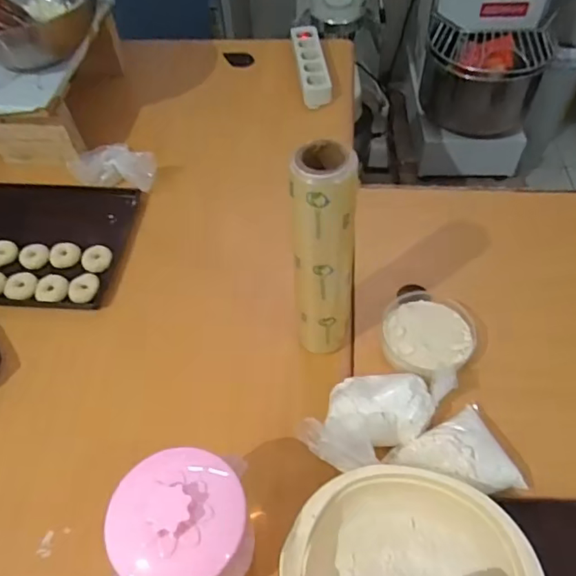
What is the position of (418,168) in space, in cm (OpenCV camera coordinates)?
(45.7, -41.8, 184.7)

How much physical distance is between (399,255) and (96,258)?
47.2 centimetres

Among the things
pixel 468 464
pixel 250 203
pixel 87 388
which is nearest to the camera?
pixel 468 464

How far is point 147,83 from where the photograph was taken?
1.114 m

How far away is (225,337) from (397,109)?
155.1 cm

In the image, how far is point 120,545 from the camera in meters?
0.442

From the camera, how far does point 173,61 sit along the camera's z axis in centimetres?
115.8

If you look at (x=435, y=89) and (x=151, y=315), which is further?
(x=435, y=89)

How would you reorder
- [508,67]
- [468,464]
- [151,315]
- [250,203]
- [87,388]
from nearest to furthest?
1. [468,464]
2. [87,388]
3. [151,315]
4. [250,203]
5. [508,67]

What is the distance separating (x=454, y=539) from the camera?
556mm

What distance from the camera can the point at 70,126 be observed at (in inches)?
37.07

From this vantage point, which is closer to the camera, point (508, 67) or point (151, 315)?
point (151, 315)

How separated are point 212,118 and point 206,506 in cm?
76.3

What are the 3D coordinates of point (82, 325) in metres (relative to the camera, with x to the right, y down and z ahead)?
(-0.299, 0.055, 0.769)

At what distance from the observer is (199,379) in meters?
0.721

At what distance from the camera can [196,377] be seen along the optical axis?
722 millimetres

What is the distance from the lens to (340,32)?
1562 mm

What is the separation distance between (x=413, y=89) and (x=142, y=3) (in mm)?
1006

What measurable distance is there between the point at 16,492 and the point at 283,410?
1.080 feet

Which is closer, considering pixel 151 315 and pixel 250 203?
pixel 151 315

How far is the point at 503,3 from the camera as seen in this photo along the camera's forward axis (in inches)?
56.63

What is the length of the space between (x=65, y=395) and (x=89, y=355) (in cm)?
6.6

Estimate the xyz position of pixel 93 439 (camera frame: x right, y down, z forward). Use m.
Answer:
(-0.245, 0.190, 0.664)
